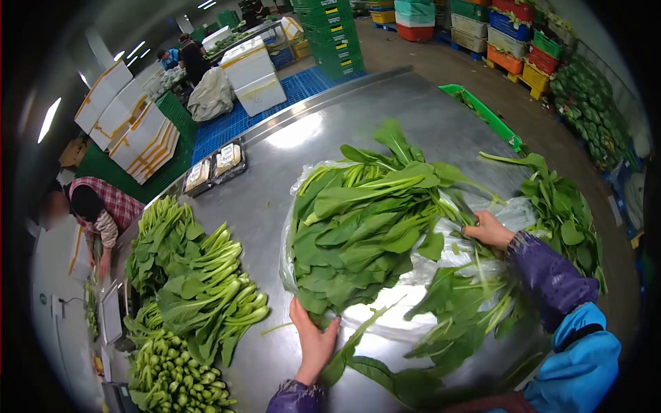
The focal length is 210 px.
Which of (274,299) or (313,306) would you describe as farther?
(274,299)

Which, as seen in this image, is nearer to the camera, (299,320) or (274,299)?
(299,320)

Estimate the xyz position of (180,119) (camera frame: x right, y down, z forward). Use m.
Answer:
(-1.755, -1.020, 1.748)

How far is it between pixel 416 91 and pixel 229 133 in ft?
6.05

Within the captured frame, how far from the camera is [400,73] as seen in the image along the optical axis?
0.72 m

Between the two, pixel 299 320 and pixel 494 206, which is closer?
pixel 299 320

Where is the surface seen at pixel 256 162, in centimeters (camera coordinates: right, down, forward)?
(-27.9, -16.9, 69.2)

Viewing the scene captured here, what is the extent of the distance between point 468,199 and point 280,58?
3.11 meters

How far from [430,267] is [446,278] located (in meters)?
0.06

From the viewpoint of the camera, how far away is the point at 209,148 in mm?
1808

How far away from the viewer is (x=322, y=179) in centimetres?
45.8

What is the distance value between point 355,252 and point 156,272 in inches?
25.82

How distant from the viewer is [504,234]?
0.31 meters

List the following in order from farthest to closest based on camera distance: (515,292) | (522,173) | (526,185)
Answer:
(522,173) > (526,185) > (515,292)

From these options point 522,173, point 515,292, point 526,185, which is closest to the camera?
point 515,292

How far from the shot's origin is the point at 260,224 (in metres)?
0.55

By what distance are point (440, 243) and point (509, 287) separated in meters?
0.26

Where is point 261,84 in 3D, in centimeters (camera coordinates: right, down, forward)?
(-70.5, -117.0, 163.6)

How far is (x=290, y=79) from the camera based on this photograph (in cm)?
216.0

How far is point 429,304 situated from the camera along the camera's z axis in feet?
1.15

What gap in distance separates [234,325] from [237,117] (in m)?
2.17

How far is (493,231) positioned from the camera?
1.074 feet

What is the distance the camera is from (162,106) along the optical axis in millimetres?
1427
